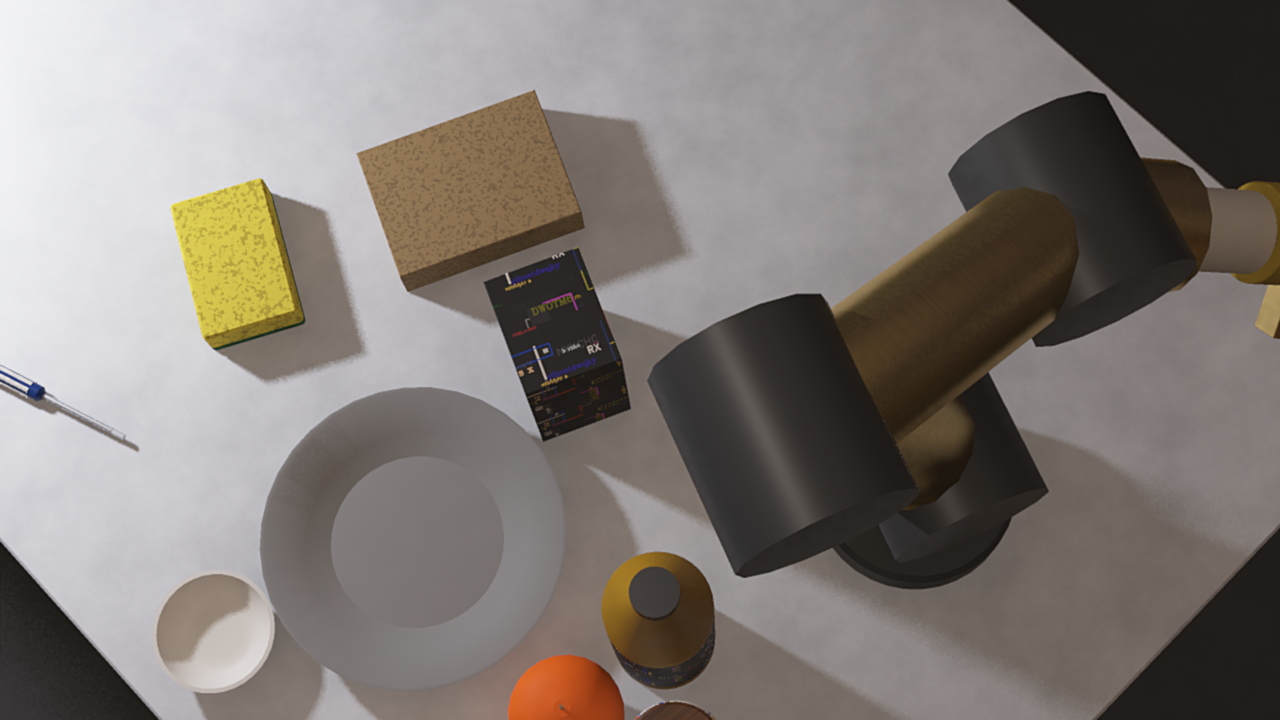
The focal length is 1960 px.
nearest to cam (the bottle seen at x=660, y=619|the bowl seen at x=213, y=631): The bottle.
the box seen at x=560, y=343 z-depth: 1.25 m.
closer to viewer the spot at x=712, y=609 vs the spot at x=1197, y=311: The spot at x=712, y=609.
the sponge seen at x=237, y=264 distance to camera: 1.38 m.
more distant of the spot at x=644, y=561 / the spot at x=413, y=236: The spot at x=413, y=236.
